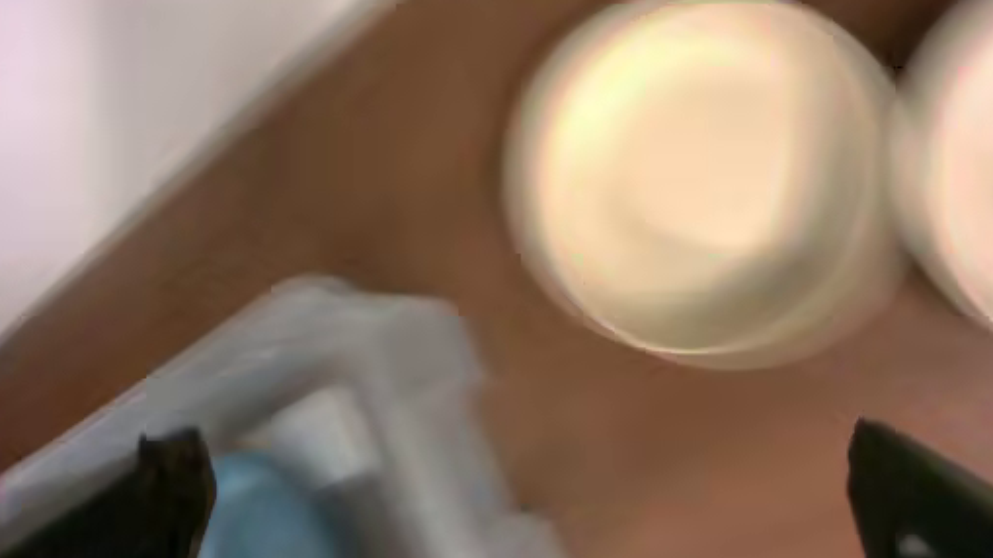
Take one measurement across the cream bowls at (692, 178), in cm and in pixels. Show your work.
Actual span ≈ 24.0 cm
Endpoints: (504, 189), (886, 168)
Span in the image = √((886 − 504)² + (189 − 168)²) = 383 px
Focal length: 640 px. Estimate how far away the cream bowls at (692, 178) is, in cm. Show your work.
Depth = focal length × actual span ÷ span in the image = 640 × 24.0 ÷ 383 = 40.1 cm
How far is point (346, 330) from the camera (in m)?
0.52
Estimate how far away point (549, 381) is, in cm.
43.9
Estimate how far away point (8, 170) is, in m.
0.49
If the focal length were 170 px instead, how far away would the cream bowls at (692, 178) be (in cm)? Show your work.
Depth = focal length × actual span ÷ span in the image = 170 × 24.0 ÷ 383 = 10.7 cm
